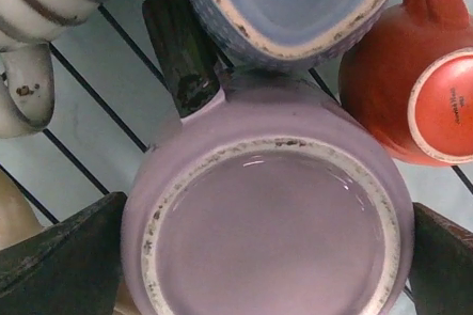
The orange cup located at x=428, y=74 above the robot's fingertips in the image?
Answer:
yes
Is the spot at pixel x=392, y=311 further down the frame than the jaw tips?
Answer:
yes
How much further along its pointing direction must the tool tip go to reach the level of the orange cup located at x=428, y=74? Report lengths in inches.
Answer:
1.2 in
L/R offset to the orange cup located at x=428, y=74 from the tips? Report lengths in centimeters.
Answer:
right: 5.0 cm
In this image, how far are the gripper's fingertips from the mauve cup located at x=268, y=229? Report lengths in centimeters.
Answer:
2.6 cm
